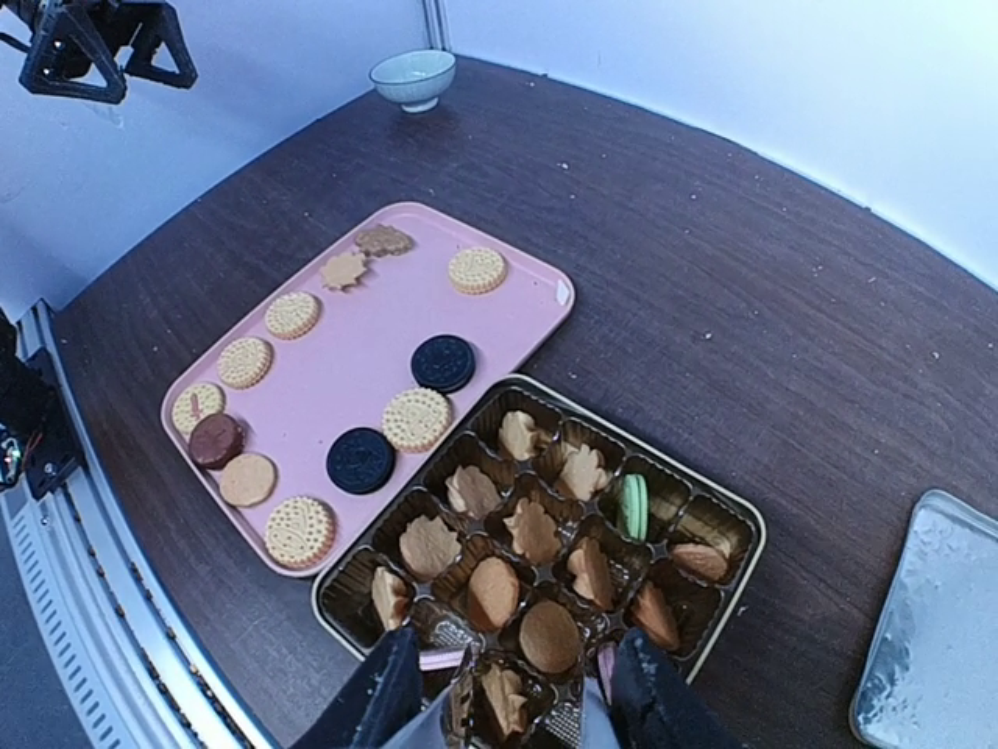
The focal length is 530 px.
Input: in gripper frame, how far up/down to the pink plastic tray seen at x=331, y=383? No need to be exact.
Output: Down: 8cm.
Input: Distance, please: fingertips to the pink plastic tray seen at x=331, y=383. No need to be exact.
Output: ~33cm.
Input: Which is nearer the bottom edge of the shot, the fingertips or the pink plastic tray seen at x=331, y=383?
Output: The fingertips.
